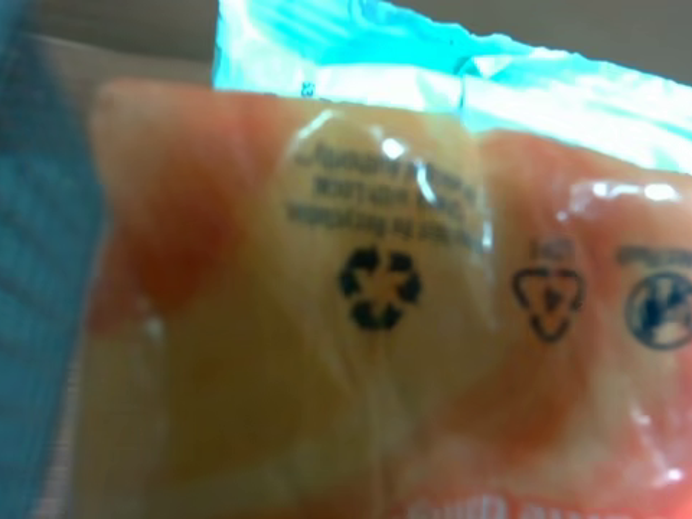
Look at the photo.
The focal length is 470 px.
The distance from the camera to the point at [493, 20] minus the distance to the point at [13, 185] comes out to 0.21 m.
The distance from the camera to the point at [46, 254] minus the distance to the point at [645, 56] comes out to -0.20 m.
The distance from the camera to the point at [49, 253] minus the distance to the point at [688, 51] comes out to -0.18 m.
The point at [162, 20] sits 0.56 m from the camera.
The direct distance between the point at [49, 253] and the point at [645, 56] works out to 0.70 m.
